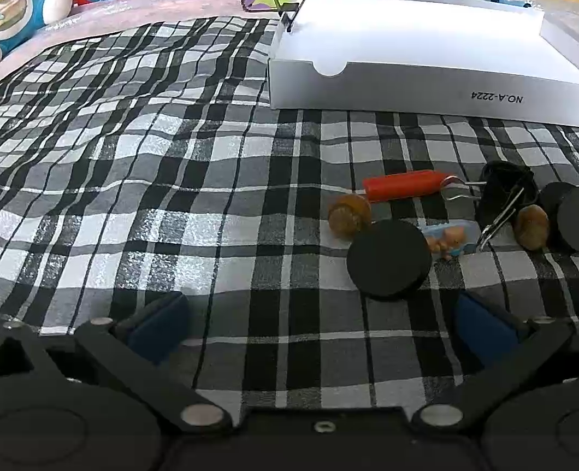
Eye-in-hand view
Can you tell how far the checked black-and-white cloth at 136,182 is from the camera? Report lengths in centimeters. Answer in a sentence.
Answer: The distance between the lens and the checked black-and-white cloth at 136,182 is 20.5 centimeters.
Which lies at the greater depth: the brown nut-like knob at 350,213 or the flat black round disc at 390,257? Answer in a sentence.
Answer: Seen from the camera, of the brown nut-like knob at 350,213 and the flat black round disc at 390,257 the further one is the brown nut-like knob.
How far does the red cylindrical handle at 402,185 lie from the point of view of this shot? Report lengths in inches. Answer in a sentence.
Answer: The distance from the camera to the red cylindrical handle at 402,185 is 7.6 inches.
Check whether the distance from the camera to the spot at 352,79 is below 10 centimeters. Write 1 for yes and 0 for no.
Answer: 0
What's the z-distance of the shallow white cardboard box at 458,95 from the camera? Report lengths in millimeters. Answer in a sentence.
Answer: From the lens, the shallow white cardboard box at 458,95 is about 230 millimeters away.
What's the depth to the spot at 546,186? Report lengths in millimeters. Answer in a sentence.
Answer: From the viewpoint of this photo, the spot at 546,186 is 178 millimeters away.
